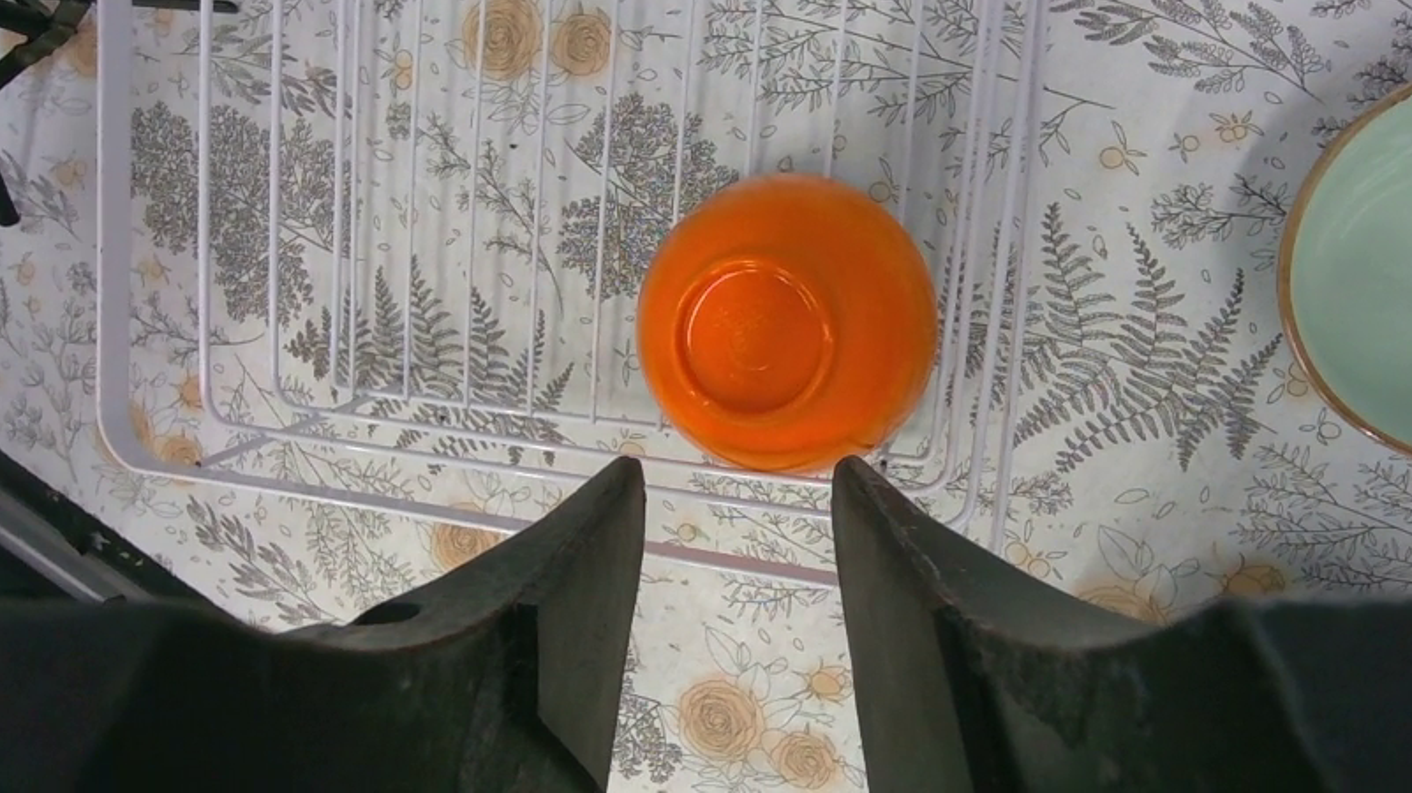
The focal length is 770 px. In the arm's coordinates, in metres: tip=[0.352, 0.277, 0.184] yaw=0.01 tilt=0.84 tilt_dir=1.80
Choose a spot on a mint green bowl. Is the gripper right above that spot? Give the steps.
Mint green bowl: at (1379, 256)
Going straight down, the gripper lands at: (815, 415)
Error right in the image ≈ 0.186 m
Error up in the image ≈ 0.053 m
Image right, in the arm's axes = (cos(yaw), sin(yaw)) = (cos(0.01), sin(0.01)) = (1.000, 0.010)
Image up, in the arm's axes = (-sin(yaw), cos(yaw)) = (-0.010, 1.000)
Move = error right · image right + error up · image up = 0.186 · (1.000, 0.010) + 0.053 · (-0.010, 1.000) = (0.185, 0.055) m
Goal = tip + move = (0.352, 0.277) + (0.185, 0.055) = (0.537, 0.332) m
Distance to move = √(0.185² + 0.055²) = 0.193 m
Lined up (within 0.02 m)? 0.193 ≥ 0.02, so no
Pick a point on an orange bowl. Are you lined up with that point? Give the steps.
Orange bowl: at (787, 298)
Going straight down, the gripper lands at: (815, 415)
Error right in the image ≈ -0.009 m
Error up in the image ≈ 0.038 m
Image right, in the arm's axes = (cos(yaw), sin(yaw)) = (cos(0.01), sin(0.01)) = (1.000, 0.010)
Image up, in the arm's axes = (-sin(yaw), cos(yaw)) = (-0.010, 1.000)
Move = error right · image right + error up · image up = -0.009 · (1.000, 0.010) + 0.038 · (-0.010, 1.000) = (-0.009, 0.038) m
Goal = tip + move = (0.352, 0.277) + (-0.009, 0.038) = (0.343, 0.315) m
Distance to move = √((-0.009)² + 0.038²) = 0.039 m
Lined up (within 0.02 m)? 0.039 ≥ 0.02, so no
